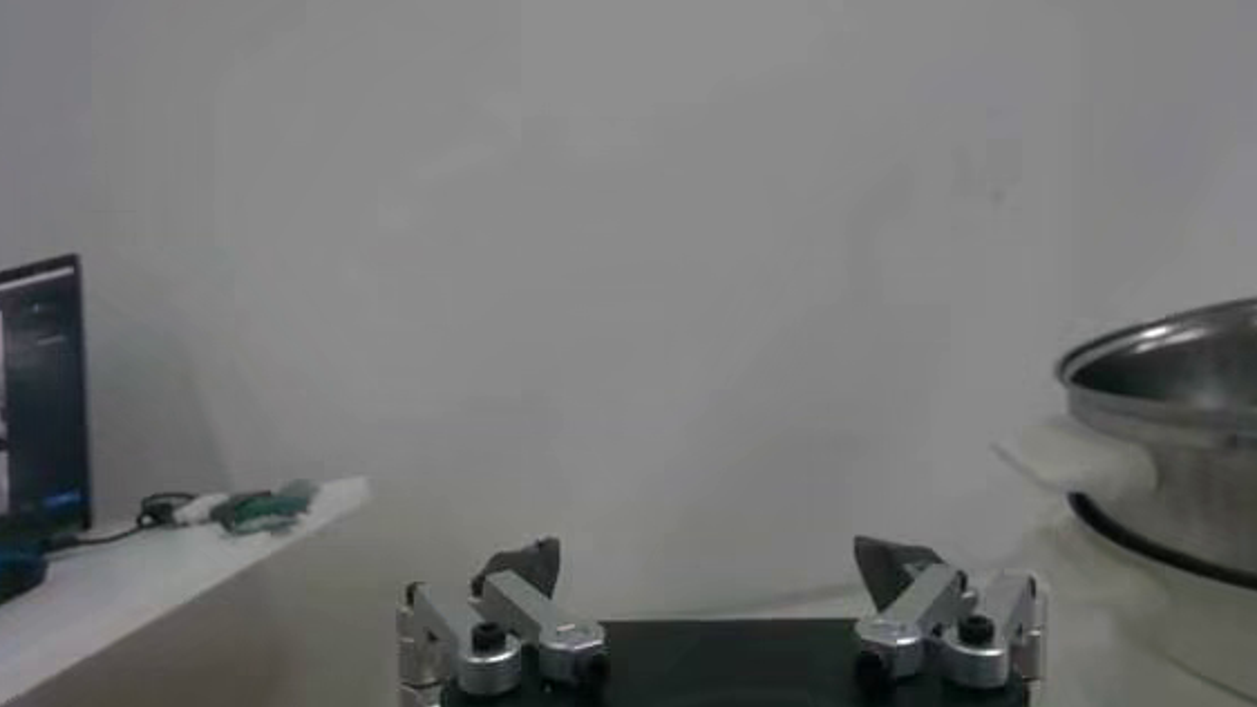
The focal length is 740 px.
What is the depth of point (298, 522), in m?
0.525
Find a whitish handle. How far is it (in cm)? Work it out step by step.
Location: (1063, 455)
Edge pixels: (1016, 436), (1151, 491)
Size in the image = √((1151 − 1016)² + (491 − 436)²) = 146 px
Physical size ≈ 7.0 cm
Depth = focal length × physical size ÷ size in the image = 740 × 7.0 ÷ 146 = 35.5 cm
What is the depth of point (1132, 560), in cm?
33.3
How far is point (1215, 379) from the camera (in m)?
0.460
